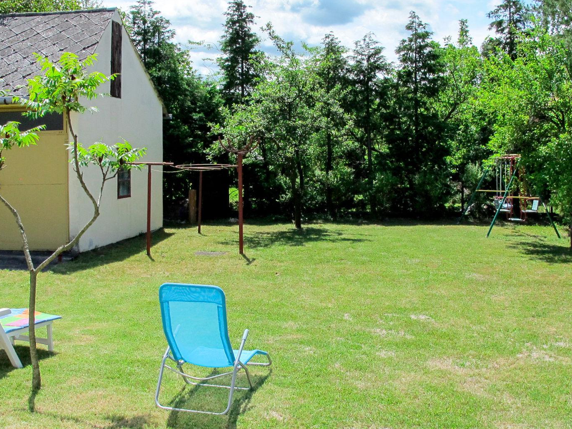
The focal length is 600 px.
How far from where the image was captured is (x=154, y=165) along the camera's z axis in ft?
46.7

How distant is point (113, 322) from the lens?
7.32 metres

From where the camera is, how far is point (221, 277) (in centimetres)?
1067

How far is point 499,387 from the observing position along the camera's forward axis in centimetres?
523

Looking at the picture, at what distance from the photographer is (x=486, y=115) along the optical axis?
2034 cm

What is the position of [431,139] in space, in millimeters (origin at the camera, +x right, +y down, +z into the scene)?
(5840, -3007, 24495)

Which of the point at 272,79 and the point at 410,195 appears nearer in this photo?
the point at 272,79

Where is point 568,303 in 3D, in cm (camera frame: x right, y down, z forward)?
(406, 129, 875)

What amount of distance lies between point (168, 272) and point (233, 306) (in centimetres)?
331

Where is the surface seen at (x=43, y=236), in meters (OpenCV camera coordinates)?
(-5.23, 0.48, 12.76)

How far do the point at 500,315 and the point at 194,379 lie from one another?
15.0 feet

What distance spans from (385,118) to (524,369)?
64.2 ft

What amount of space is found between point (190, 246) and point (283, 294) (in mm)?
6225

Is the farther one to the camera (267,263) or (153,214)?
(153,214)

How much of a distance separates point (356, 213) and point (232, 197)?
17.0 feet

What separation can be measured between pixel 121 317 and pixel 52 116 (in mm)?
6902

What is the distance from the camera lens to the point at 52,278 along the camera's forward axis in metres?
10.3

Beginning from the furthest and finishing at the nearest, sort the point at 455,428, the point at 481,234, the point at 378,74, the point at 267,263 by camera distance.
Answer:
the point at 378,74 > the point at 481,234 > the point at 267,263 > the point at 455,428

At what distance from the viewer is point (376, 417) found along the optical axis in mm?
4483

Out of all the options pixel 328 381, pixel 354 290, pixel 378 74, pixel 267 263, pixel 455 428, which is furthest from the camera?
pixel 378 74

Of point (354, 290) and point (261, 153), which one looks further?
point (261, 153)

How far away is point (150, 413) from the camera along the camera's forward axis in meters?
4.49

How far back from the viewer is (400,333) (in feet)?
22.8
